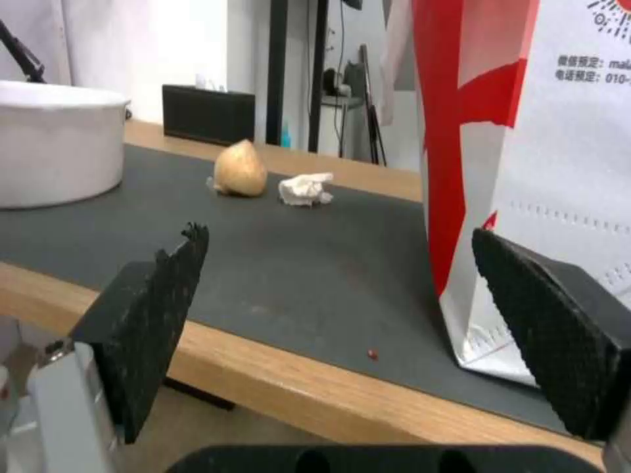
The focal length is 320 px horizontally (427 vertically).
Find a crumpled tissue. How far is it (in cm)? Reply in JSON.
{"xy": [304, 187], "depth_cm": 47.6}
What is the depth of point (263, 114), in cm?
112.2
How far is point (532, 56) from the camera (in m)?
0.183
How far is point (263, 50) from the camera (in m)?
1.050
